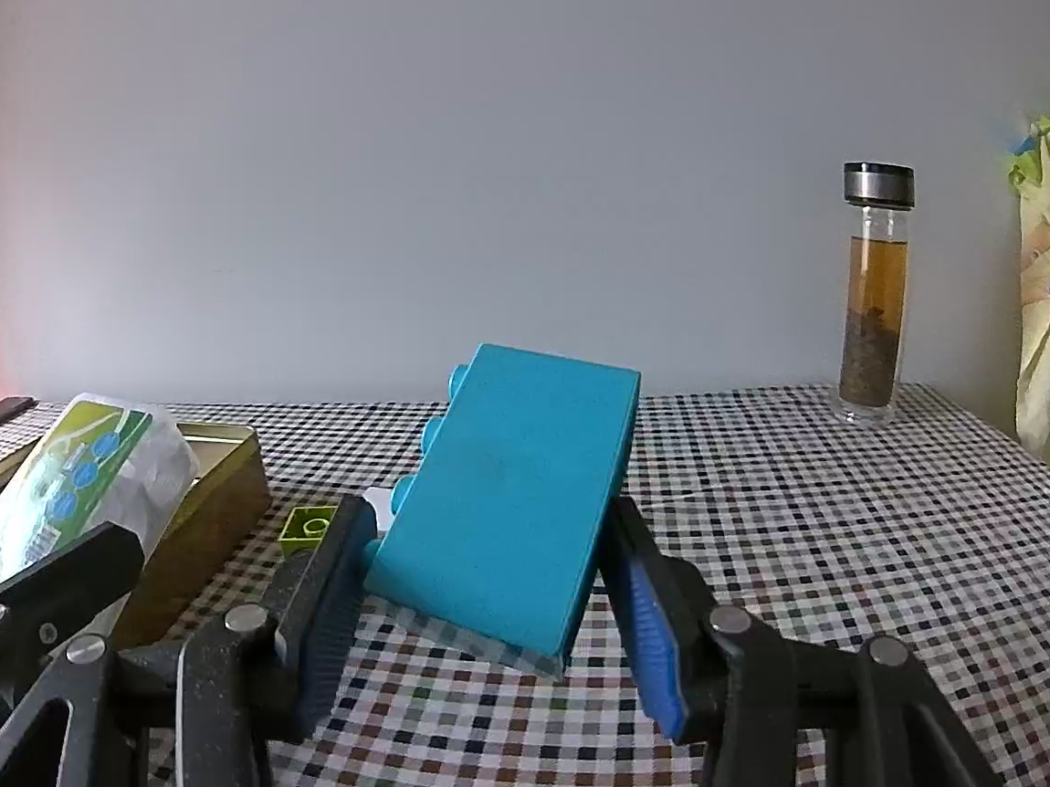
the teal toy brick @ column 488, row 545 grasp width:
36 mm
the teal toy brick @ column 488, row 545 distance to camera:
95 mm
